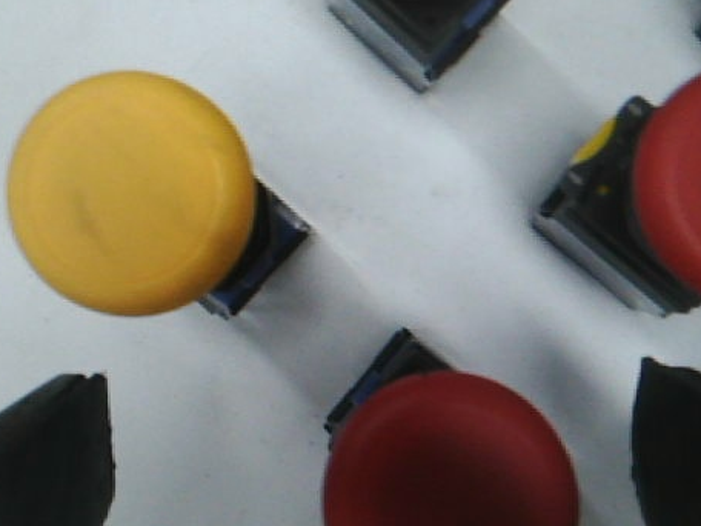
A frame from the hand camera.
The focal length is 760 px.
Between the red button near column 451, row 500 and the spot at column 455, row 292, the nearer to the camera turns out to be the red button near column 451, row 500.
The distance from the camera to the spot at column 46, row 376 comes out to 19 centimeters.
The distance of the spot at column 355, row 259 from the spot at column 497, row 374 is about 5 centimeters.
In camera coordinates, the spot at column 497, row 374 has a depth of 19 centimeters.
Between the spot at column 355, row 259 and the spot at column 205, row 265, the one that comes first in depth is the spot at column 205, row 265.
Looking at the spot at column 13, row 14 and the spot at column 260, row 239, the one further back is the spot at column 13, row 14.
